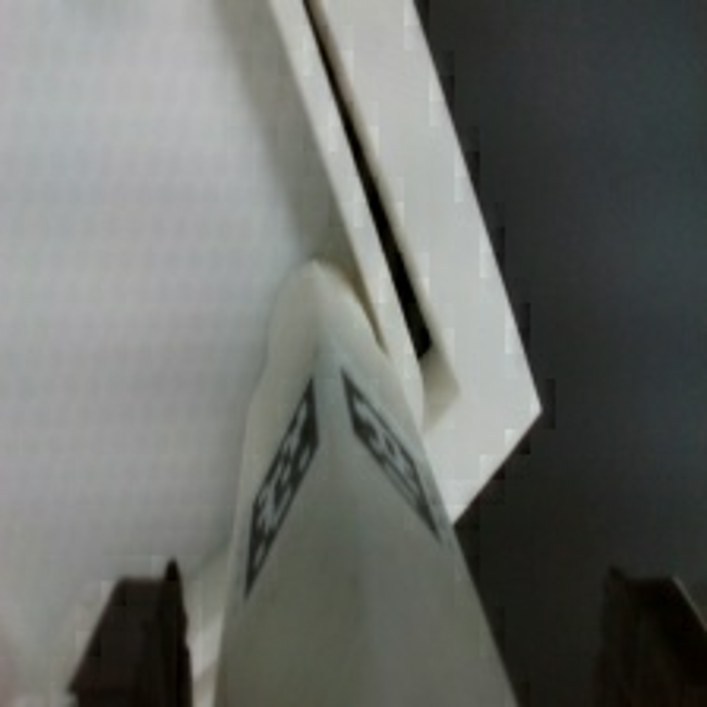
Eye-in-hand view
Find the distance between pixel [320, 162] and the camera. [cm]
15.7 cm.
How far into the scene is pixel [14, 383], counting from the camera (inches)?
6.0 in.
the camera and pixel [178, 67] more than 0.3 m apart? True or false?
False.
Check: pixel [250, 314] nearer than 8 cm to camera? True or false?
False.
